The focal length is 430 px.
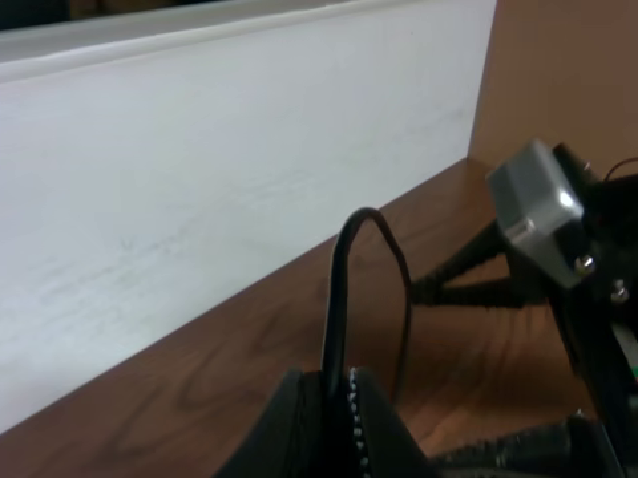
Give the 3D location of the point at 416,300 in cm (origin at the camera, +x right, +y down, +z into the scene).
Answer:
(5.9, 3.7, 26.0)

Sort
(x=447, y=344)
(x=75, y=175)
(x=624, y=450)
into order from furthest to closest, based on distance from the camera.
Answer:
(x=447, y=344), (x=75, y=175), (x=624, y=450)

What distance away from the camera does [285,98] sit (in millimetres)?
562

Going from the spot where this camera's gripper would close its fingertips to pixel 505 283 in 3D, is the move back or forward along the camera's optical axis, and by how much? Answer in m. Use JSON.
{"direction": "forward", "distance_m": 0.160}

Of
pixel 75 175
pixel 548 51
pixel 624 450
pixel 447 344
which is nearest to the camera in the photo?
pixel 624 450

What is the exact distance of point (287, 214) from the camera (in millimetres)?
662

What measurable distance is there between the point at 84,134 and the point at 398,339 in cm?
44.4

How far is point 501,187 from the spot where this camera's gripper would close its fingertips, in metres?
0.11

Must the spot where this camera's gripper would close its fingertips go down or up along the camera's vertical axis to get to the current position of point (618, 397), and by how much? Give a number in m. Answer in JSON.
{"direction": "down", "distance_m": 0.022}

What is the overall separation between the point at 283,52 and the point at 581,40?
55.0cm

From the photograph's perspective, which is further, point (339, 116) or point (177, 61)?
point (339, 116)

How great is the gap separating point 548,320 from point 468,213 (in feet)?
0.93

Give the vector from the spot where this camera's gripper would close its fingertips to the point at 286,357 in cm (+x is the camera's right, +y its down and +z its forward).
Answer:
(-4.4, 12.2, 47.1)

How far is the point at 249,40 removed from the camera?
1.613 ft

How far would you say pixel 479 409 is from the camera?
50.4 cm

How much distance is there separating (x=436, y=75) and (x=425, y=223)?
272 mm

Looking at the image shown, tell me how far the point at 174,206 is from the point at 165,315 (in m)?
0.16

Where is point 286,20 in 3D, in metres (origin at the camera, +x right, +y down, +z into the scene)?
(-0.039, -0.262, 0.516)

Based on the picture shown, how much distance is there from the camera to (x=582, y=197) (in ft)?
0.47

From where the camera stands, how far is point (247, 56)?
499 millimetres

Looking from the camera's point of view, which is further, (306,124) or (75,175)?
(306,124)

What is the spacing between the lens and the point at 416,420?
19.50 inches

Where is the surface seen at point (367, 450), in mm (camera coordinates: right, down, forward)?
(7, 30, 61)

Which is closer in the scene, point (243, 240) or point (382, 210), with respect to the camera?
point (243, 240)

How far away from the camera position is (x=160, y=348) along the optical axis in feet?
1.89

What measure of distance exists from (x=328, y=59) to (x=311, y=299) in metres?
0.34

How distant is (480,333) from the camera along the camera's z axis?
597 mm
